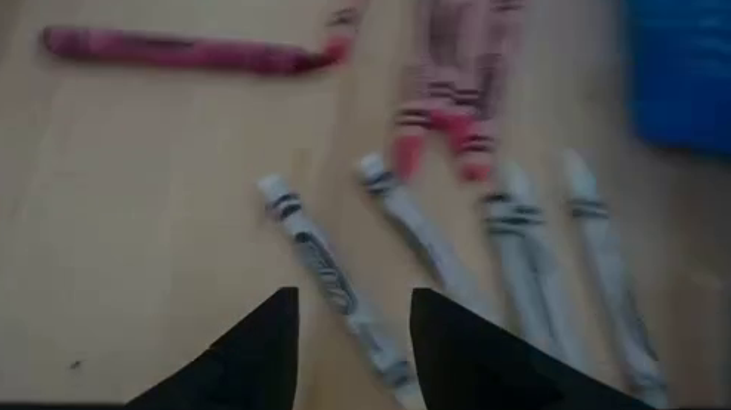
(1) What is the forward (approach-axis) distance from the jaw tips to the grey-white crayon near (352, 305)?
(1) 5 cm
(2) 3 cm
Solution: (2)
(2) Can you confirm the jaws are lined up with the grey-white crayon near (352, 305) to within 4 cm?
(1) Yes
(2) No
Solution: (1)
